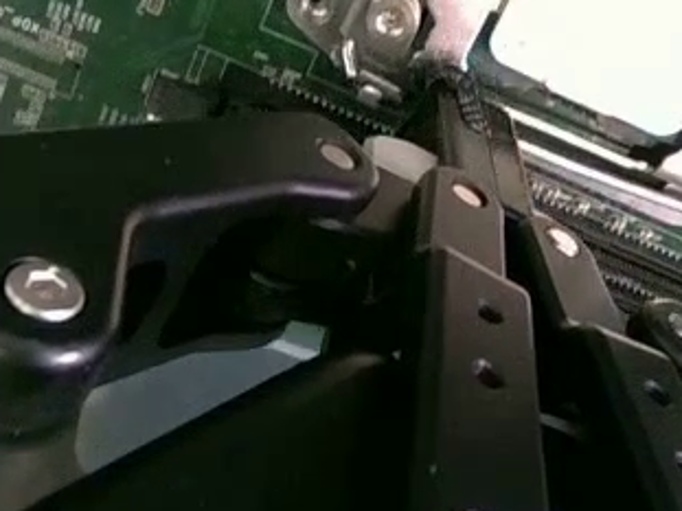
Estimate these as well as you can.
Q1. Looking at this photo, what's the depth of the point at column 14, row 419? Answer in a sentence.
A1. From the viewpoint of this photo, the point at column 14, row 419 is 75 millimeters away.

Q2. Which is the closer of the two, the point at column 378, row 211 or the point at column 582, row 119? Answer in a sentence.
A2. Between the point at column 378, row 211 and the point at column 582, row 119, the one closer to the camera is the point at column 378, row 211.

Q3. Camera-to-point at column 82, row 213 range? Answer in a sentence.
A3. From the lens, the point at column 82, row 213 is about 87 millimeters away.

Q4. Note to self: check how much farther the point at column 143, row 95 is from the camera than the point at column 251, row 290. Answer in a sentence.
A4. The point at column 143, row 95 is more remote from the camera than the point at column 251, row 290 by 47 millimeters.

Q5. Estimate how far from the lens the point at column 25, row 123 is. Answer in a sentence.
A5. In camera coordinates, the point at column 25, row 123 has a depth of 164 millimeters.

